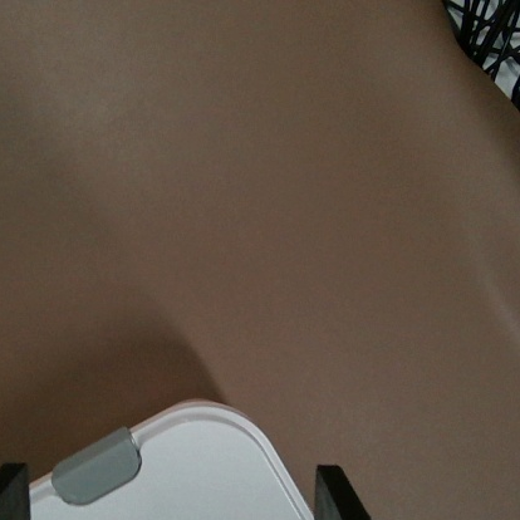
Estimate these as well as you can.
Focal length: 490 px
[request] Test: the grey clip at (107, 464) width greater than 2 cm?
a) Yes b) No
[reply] a
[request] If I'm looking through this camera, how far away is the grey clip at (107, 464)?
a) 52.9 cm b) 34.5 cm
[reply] b
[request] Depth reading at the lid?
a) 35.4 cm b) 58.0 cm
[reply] a
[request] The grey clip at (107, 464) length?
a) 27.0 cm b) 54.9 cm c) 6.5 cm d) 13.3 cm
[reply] c
